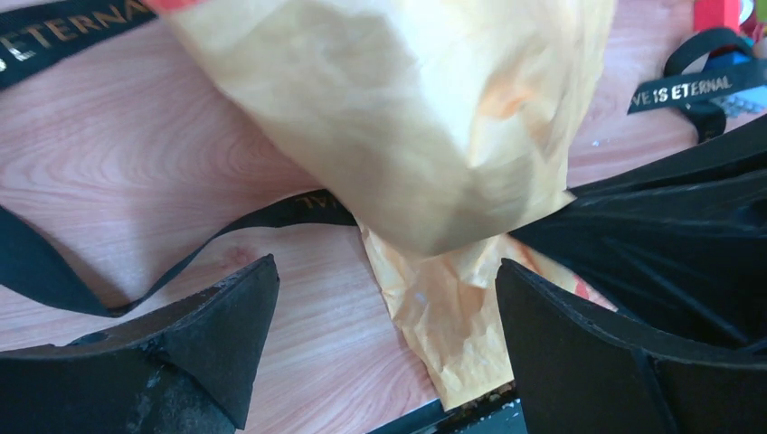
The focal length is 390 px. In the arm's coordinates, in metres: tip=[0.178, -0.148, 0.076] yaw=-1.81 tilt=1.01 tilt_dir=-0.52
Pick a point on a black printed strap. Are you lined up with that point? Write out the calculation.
Black printed strap: pixel (49, 31)
Going straight down, the gripper lands at: (333, 258)
Offset right in the image ≈ -0.127 m
Offset up in the image ≈ 0.095 m
Image right, in the arm's axes = (cos(yaw), sin(yaw)) = (cos(-1.81), sin(-1.81)) = (-0.237, -0.972)
Image up, in the arm's axes = (-sin(yaw), cos(yaw)) = (0.972, -0.237)
Move = offset right * image right + offset up * image up = -0.127 * (-0.237, -0.972) + 0.095 * (0.972, -0.237) = (0.122, 0.101) m
New position = tip + move = (0.178, -0.148) + (0.122, 0.101) = (0.300, -0.047) m
Distance to move = sqrt(0.122^2 + 0.101^2) = 0.158 m
Lined up (within 0.02 m)? 0.158 >= 0.02, so no
